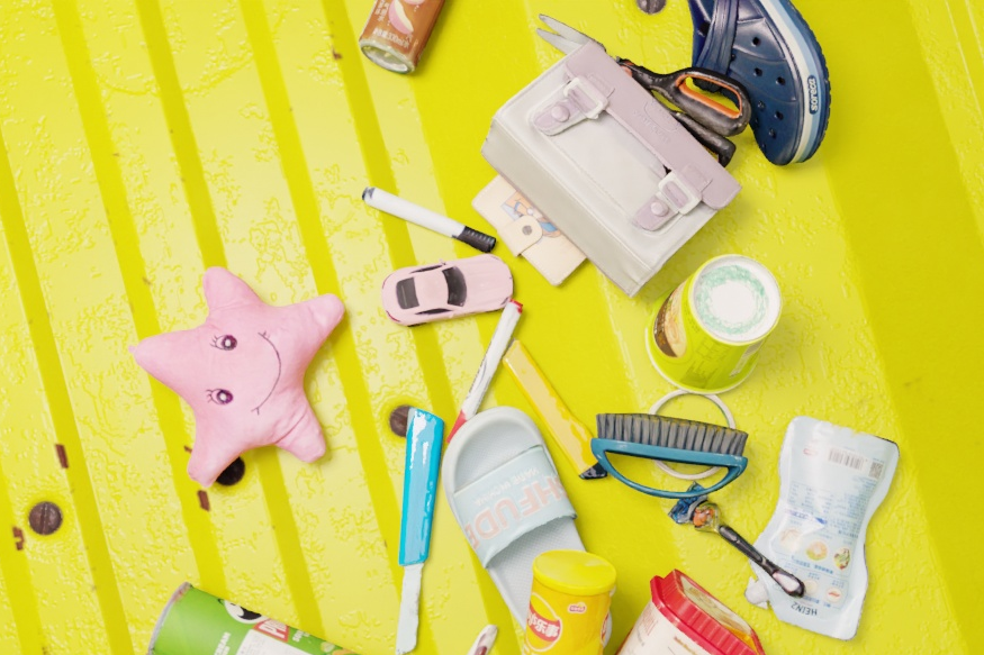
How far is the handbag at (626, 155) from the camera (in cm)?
92.9
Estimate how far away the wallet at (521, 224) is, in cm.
96.7
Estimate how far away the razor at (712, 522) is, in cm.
94.1
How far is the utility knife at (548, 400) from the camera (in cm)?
95.9
